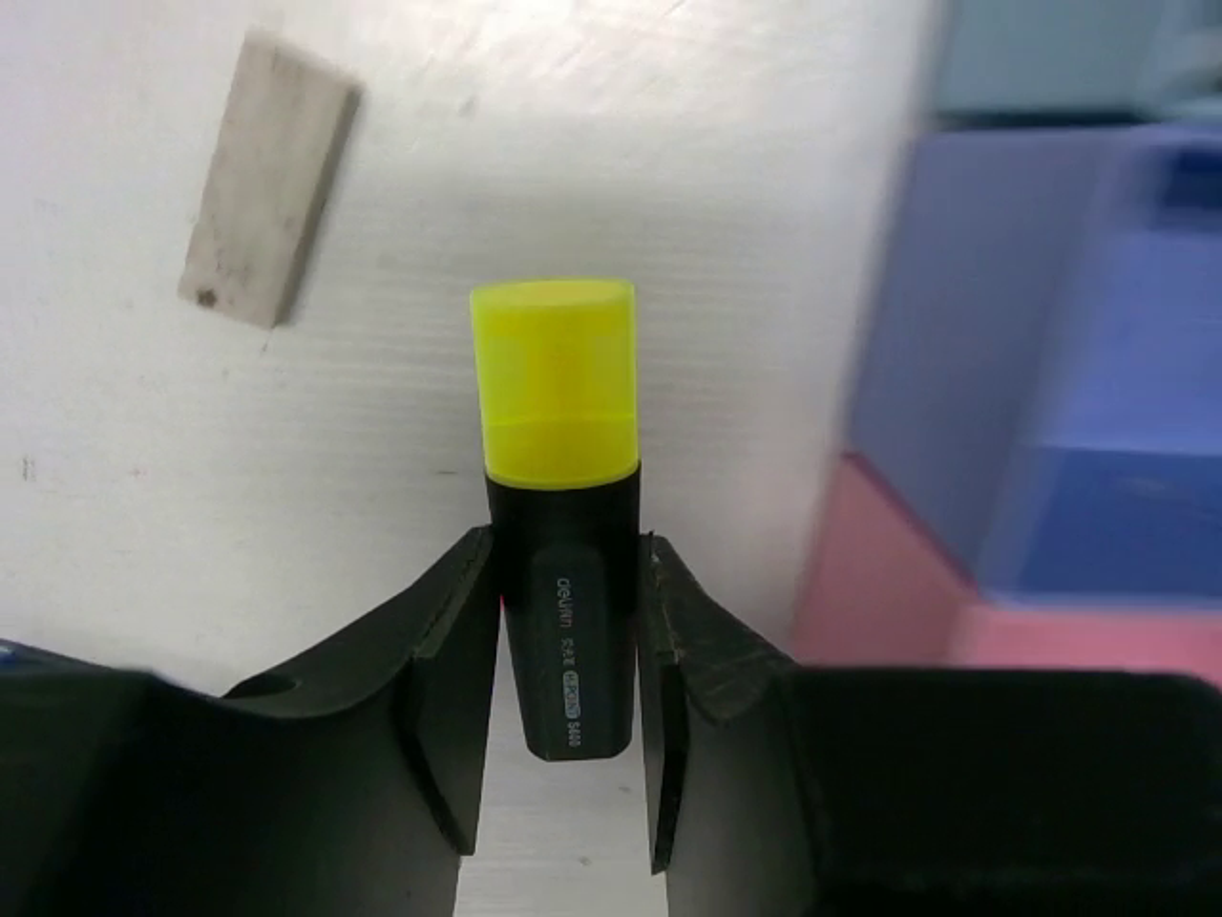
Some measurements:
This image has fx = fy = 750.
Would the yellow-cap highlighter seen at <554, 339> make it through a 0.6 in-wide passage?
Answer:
no
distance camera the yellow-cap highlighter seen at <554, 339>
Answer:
From the lens, the yellow-cap highlighter seen at <554, 339> is about 0.114 m away.
